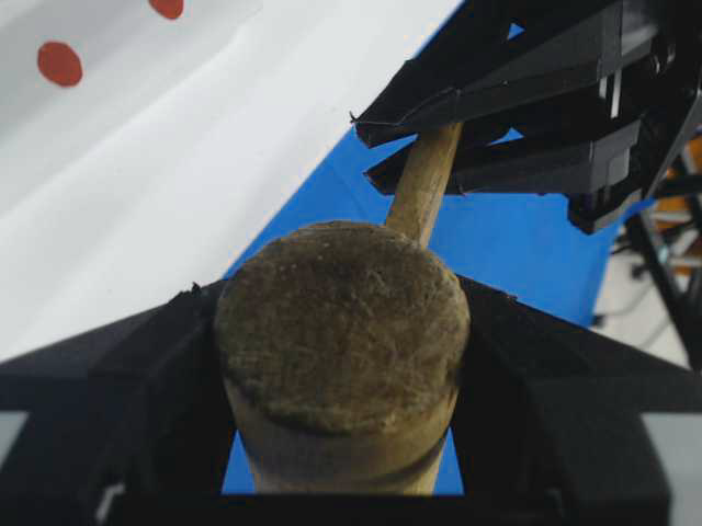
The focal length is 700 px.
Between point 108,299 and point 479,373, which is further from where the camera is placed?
point 108,299

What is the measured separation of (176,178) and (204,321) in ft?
0.71

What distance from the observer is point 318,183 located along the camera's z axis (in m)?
0.39

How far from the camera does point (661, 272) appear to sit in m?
0.73

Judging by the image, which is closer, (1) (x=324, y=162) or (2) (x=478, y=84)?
(2) (x=478, y=84)

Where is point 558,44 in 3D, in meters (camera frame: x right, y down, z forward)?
(0.054, -0.053, 0.170)

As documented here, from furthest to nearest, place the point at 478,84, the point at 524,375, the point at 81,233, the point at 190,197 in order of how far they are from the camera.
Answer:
the point at 190,197 → the point at 81,233 → the point at 478,84 → the point at 524,375

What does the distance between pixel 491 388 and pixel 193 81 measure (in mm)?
268

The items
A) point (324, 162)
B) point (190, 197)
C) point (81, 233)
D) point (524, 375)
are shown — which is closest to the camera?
point (524, 375)

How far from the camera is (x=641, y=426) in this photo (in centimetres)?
8.7

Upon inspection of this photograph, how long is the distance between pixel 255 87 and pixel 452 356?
290 millimetres

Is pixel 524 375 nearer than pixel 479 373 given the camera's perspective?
Yes

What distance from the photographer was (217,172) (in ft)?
1.12

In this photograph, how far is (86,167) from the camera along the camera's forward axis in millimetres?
293

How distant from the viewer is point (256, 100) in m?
0.36

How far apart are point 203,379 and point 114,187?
8.15 inches

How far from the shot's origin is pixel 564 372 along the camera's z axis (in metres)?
0.10

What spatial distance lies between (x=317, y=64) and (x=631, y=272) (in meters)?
2.29

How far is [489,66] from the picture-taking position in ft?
0.57

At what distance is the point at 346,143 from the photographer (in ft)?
1.35

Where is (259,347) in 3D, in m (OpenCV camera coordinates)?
(-0.012, 0.013, 0.103)

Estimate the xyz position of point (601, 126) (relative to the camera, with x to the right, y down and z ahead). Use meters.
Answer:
(0.078, -0.040, 0.208)
